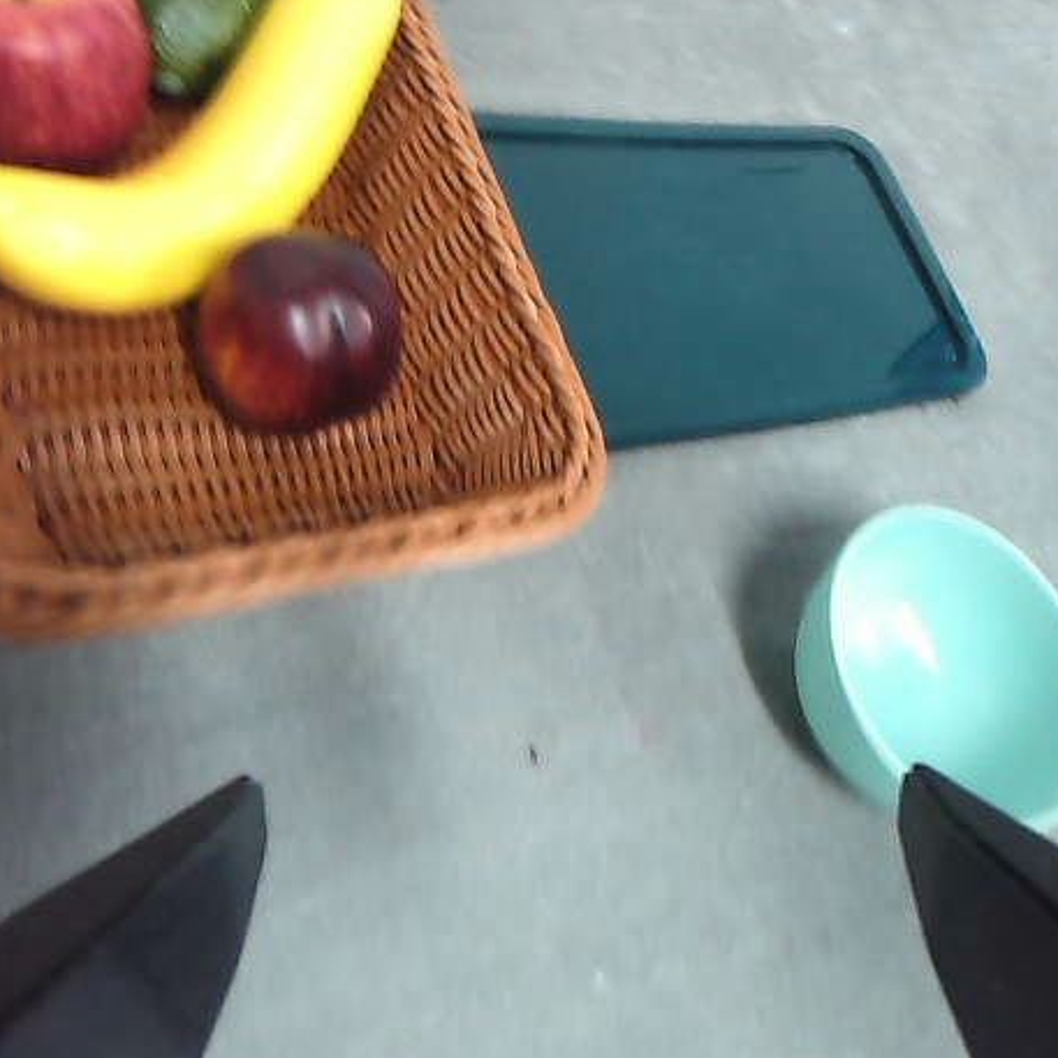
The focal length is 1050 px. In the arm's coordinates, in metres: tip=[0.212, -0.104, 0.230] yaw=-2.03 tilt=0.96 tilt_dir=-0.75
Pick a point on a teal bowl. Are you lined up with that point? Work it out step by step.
Teal bowl: pixel (948, 660)
Going straight down, the gripper lands at: (304, 1024)
Error right in the picture ≈ 0.249 m
Error up in the picture ≈ 0.151 m
Picture right, in the arm's axes = (cos(yaw), sin(yaw)) = (cos(-2.03), sin(-2.03)) = (-0.443, -0.896)
Picture up, in the arm's axes = (-sin(yaw), cos(yaw)) = (0.896, -0.443)
Move = error right × picture right + error up × picture up = 0.249 × (-0.443, -0.896) + 0.151 × (0.896, -0.443) = (0.025, -0.290) m
Goal = tip + move = (0.212, -0.104) + (0.025, -0.290) = (0.237, -0.394) m
Length of the move = √(0.025² + (-0.290)²) = 0.291 m
Lined up (within 0.02 m)? 0.291 ≥ 0.02, so no
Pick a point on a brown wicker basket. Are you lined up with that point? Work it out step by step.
Brown wicker basket: pixel (269, 515)
Going straight down, the gripper lands at: (304, 1024)
Error right in the picture ≈ -0.035 m
Error up in the picture ≈ 0.149 m
Picture right, in the arm's axes = (cos(yaw), sin(yaw)) = (cos(-2.03), sin(-2.03)) = (-0.443, -0.896)
Picture up, in the arm's axes = (-sin(yaw), cos(yaw)) = (0.896, -0.443)
Move = error right × picture right + error up × picture up = -0.035 × (-0.443, -0.896) + 0.149 × (0.896, -0.443) = (0.149, -0.035) m
Goal = tip + move = (0.212, -0.104) + (0.149, -0.035) = (0.361, -0.139) m
Length of the move = √(0.149² + (-0.035)²) = 0.153 m
Lined up (within 0.02 m)? 0.153 ≥ 0.02, so no
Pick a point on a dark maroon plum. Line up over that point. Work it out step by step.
Dark maroon plum: pixel (299, 327)
Going straight down, the gripper lands at: (304, 1024)
Error right in the picture ≈ -0.038 m
Error up in the picture ≈ 0.174 m
Picture right, in the arm's axes = (cos(yaw), sin(yaw)) = (cos(-2.03), sin(-2.03)) = (-0.443, -0.896)
Picture up, in the arm's axes = (-sin(yaw), cos(yaw)) = (0.896, -0.443)
Move = error right × picture right + error up × picture up = -0.038 × (-0.443, -0.896) + 0.174 × (0.896, -0.443) = (0.173, -0.043) m
Goal = tip + move = (0.212, -0.104) + (0.173, -0.043) = (0.385, -0.147) m
Length of the move = √(0.173² + (-0.043)²) = 0.178 m
Lined up already (within 0.02 m)? 0.178 ≥ 0.02, so no
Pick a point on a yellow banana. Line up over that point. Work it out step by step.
Yellow banana: pixel (174, 174)
Going straight down, the gripper lands at: (304, 1024)
Error right in the picture ≈ -0.082 m
Error up in the picture ≈ 0.229 m
Picture right, in the arm's axes = (cos(yaw), sin(yaw)) = (cos(-2.03), sin(-2.03)) = (-0.443, -0.896)
Picture up, in the arm's axes = (-sin(yaw), cos(yaw)) = (0.896, -0.443)
Move = error right × picture right + error up × picture up = -0.082 × (-0.443, -0.896) + 0.229 × (0.896, -0.443) = (0.242, -0.028) m
Goal = tip + move = (0.212, -0.104) + (0.242, -0.028) = (0.454, -0.132) m
Length of the move = √(0.242² + (-0.028)²) = 0.244 m
Lined up already (within 0.02 m)? 0.244 ≥ 0.02, so no
